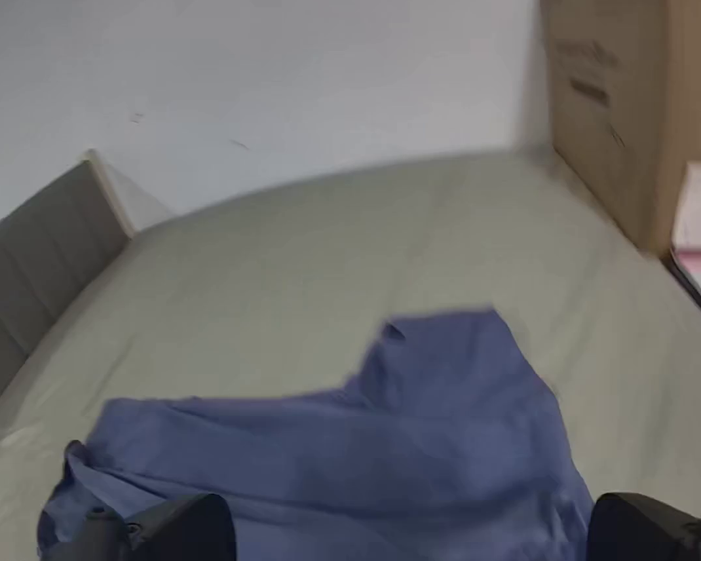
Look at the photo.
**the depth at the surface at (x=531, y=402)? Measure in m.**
0.325

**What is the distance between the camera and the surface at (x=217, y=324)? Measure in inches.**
23.8

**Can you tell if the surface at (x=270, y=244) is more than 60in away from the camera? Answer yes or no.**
No.

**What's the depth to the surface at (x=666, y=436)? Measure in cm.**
24.6

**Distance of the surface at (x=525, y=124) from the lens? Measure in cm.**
93.3

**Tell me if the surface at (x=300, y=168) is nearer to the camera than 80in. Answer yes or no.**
Yes.

